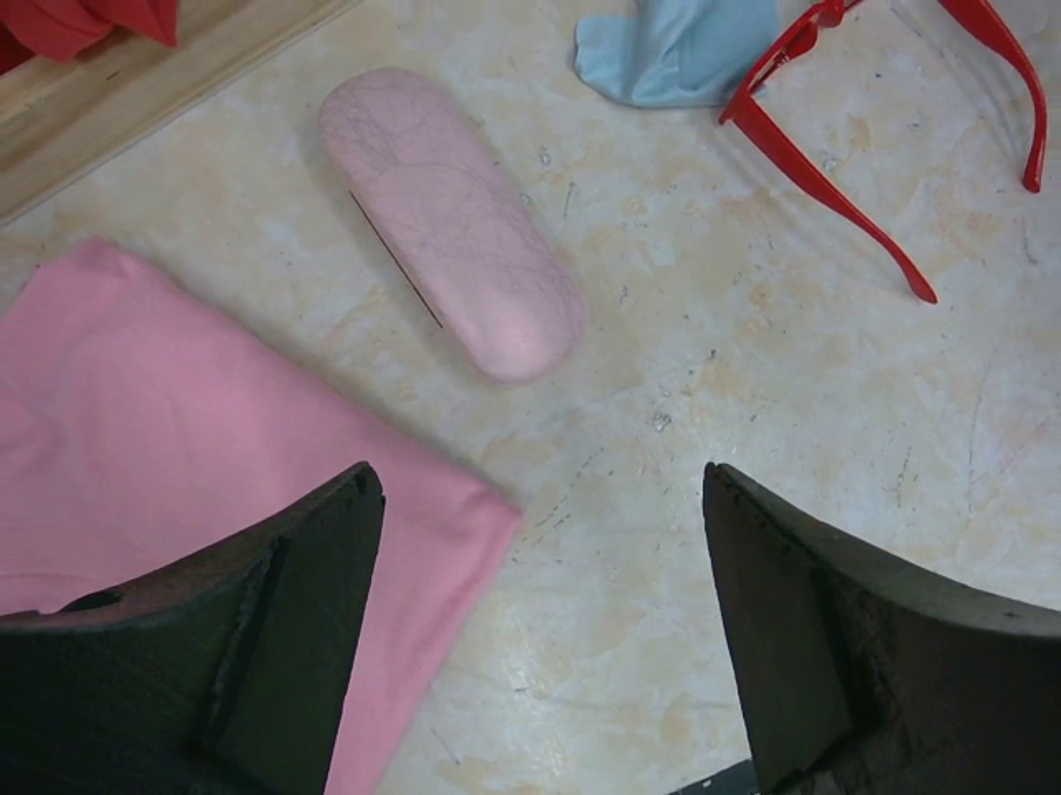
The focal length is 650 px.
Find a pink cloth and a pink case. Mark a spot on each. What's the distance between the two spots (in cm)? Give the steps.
Pink cloth: pixel (159, 431), depth ≈ 26.4 cm
Pink case: pixel (443, 207), depth ≈ 27.9 cm
Difference in the image plane ≈ 14.9 cm
Depth difference = 27.9 - 26.4 = 1.5 cm
Total distance = √(difference in the image plane² + depth difference²) = √(14.9² + 1.5²) = 15.0 cm
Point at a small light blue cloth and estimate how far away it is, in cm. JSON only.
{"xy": [683, 53], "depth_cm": 33.0}
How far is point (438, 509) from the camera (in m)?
0.279
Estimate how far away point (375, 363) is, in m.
0.305
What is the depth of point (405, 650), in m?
0.274
